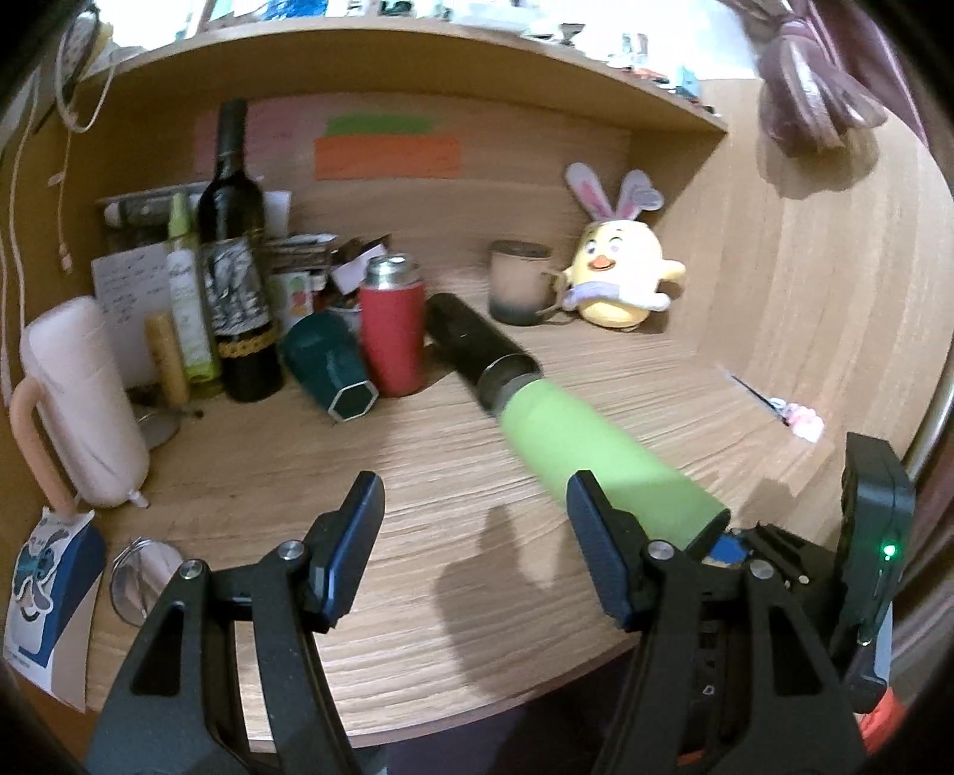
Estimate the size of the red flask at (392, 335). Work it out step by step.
Physical size ≈ 13.2 cm
Opposite edges: (392, 254), (392, 396)
Apparent size = 396 − 254 = 142 px
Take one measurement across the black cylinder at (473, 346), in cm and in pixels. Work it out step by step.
Physical size ≈ 5.6 cm
Opposite edges: (453, 365), (496, 327)
Apparent size = √((496 − 453)² + (365 − 327)²) = 57 px
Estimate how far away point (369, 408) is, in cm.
32.6
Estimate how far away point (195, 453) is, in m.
0.243
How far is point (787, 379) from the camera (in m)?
0.353
